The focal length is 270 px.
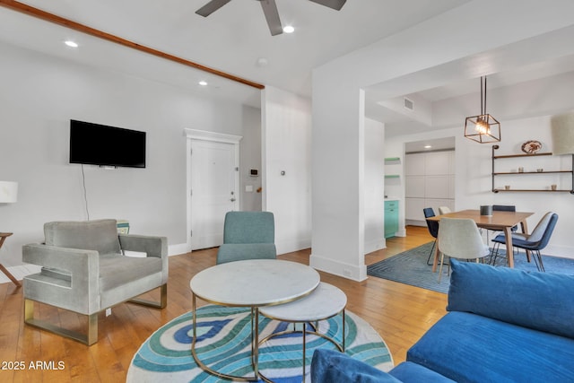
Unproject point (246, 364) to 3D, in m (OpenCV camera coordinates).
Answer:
(-0.26, 1.11, 1.71)

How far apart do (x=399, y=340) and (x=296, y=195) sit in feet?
10.3

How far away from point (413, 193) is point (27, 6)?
8.68 m

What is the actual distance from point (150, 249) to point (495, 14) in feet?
12.5

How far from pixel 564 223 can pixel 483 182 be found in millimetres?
1295

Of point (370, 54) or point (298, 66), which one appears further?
point (298, 66)

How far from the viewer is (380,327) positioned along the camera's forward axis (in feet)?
7.20

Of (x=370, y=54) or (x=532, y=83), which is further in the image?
(x=532, y=83)

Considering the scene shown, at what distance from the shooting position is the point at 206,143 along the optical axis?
4945 millimetres

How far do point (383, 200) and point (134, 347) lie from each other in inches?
183

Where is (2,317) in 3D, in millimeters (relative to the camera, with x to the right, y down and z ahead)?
(-2491, 1098, 2336)

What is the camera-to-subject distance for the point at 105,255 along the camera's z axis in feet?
8.56

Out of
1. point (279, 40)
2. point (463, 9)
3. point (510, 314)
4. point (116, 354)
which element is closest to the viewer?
point (510, 314)

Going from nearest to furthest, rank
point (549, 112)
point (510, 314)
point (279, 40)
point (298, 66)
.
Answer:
point (510, 314) → point (279, 40) → point (298, 66) → point (549, 112)

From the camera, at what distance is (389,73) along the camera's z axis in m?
3.02

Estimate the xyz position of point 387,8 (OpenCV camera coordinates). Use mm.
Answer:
(965, -1749, 2553)

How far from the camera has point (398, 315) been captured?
2.42 m

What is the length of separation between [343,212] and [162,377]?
2.56 meters

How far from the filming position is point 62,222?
2422mm

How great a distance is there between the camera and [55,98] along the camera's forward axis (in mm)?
3473

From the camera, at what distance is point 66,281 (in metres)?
2.12

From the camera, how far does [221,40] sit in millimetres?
3146

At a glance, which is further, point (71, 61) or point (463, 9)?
point (71, 61)
